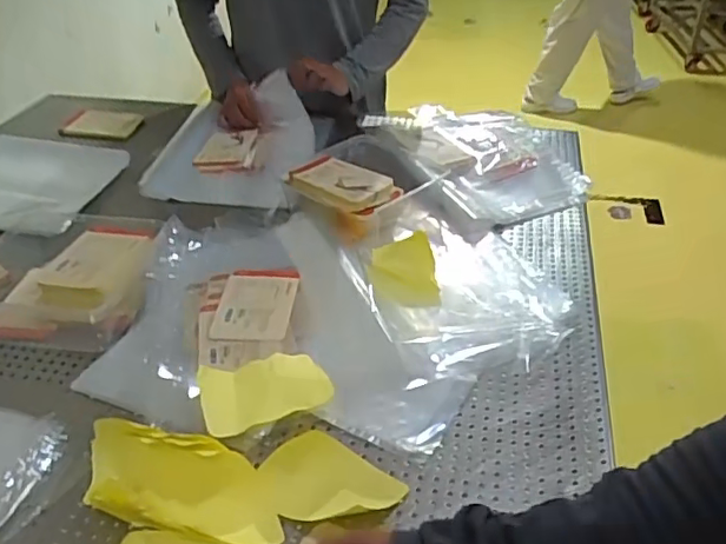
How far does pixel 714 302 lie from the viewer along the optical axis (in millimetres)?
2254

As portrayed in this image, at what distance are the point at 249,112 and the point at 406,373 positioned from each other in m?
0.638

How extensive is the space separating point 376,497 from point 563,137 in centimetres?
78.3

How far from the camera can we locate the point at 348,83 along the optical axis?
1363 mm

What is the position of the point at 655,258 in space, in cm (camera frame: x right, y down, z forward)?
(109.6, -5.1, 240.5)

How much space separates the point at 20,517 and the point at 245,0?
955 mm

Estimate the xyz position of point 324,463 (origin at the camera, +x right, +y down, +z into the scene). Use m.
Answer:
(-0.034, 0.174, 0.605)

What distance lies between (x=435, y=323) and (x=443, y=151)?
439 millimetres

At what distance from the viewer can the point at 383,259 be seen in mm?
857

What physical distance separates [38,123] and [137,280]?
653mm

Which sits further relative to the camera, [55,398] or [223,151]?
[223,151]

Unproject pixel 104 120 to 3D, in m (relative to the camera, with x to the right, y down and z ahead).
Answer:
(-0.442, -0.260, 1.165)

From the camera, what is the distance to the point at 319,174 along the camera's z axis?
36.83 inches

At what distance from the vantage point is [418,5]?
1.250 m

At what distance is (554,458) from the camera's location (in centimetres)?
61.8

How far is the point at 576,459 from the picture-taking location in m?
0.615

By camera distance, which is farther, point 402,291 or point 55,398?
point 402,291

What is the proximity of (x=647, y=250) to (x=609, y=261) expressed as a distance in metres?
0.172

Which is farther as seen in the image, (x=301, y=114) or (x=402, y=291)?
(x=301, y=114)

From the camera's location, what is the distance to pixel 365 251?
0.897 meters

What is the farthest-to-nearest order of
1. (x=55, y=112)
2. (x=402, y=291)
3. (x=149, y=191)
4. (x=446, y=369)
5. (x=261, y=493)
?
(x=55, y=112) → (x=149, y=191) → (x=402, y=291) → (x=446, y=369) → (x=261, y=493)

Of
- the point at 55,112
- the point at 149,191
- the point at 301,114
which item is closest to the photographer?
the point at 149,191

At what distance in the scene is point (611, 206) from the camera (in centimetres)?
260.0
